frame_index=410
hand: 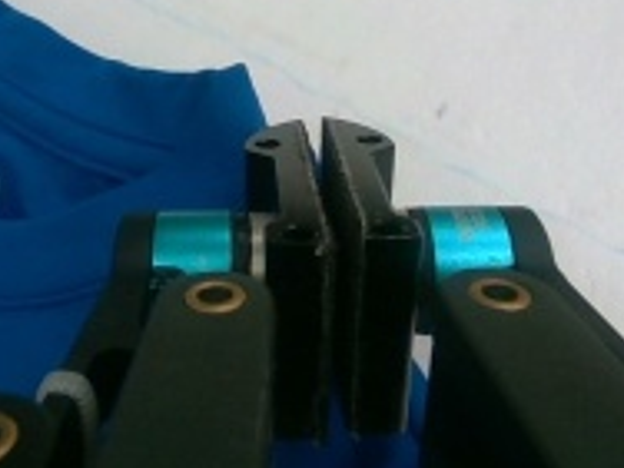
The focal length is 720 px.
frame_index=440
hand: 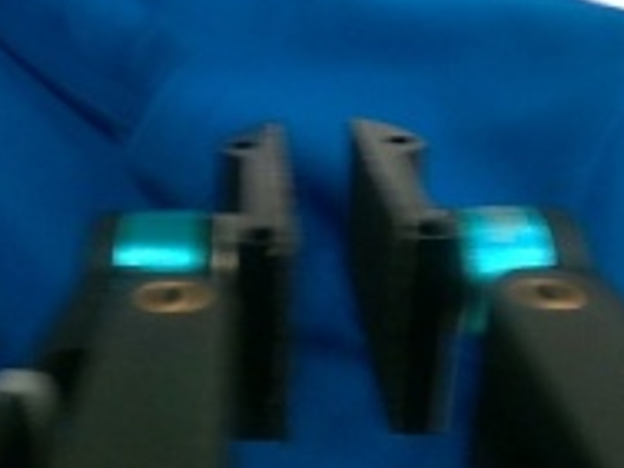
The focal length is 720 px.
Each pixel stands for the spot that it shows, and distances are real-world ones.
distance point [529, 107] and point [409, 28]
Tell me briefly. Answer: My estimate is 3.1 cm.
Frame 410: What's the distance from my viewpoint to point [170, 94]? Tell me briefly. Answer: 16.9 cm, roughly.
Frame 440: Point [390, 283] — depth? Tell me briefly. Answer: It's roughly 8.6 cm from the lens.
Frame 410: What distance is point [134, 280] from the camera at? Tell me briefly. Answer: Around 8.2 cm.
